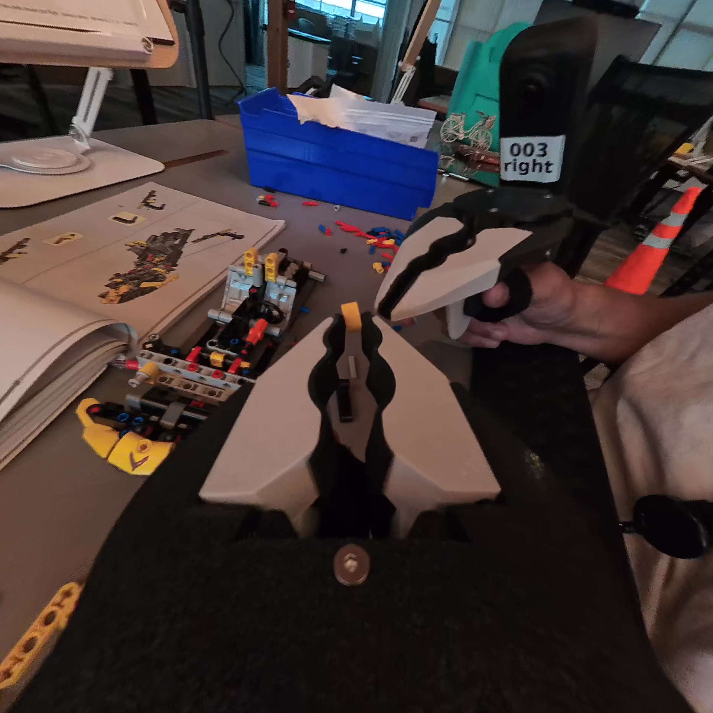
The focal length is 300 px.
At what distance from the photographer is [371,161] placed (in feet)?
1.407

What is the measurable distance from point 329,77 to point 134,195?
5980 millimetres

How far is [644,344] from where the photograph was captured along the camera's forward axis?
0.288 metres

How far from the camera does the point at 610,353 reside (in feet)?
0.989

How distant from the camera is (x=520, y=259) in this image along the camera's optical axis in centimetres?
16.2

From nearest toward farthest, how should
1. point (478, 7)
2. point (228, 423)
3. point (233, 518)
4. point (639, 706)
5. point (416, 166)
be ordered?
point (639, 706), point (233, 518), point (228, 423), point (416, 166), point (478, 7)

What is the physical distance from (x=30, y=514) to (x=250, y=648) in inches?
7.16

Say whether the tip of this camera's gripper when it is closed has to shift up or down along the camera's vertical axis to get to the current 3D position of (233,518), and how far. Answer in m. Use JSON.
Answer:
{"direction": "down", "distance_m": 0.047}

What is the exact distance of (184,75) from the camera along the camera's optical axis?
12.694ft

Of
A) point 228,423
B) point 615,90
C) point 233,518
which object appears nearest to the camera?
point 233,518

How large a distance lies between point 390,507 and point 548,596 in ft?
0.440

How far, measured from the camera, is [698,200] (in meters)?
2.790

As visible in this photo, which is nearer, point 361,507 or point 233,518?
point 233,518

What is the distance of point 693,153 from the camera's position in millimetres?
3238

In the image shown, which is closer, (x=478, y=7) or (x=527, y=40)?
(x=527, y=40)

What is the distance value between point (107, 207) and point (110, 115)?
355.6 centimetres

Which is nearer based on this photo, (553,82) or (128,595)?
(128,595)

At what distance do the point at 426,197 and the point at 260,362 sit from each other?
0.390 meters

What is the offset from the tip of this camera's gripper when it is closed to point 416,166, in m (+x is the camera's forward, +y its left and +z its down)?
(0.276, -0.086, -0.259)

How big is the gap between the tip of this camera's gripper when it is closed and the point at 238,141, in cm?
67.5

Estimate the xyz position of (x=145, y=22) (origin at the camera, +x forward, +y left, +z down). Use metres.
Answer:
(0.350, 0.246, -0.391)

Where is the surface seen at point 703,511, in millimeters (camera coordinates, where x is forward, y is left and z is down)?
(161, -187, 84)

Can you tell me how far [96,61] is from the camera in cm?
31.9

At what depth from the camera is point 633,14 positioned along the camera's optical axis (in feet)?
12.901

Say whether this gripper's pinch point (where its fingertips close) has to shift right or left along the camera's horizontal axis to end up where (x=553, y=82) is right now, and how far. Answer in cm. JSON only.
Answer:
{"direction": "right", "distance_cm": 10.7}

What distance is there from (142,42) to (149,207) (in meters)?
0.176

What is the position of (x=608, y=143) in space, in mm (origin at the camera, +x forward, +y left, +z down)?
(965, -814, -688)
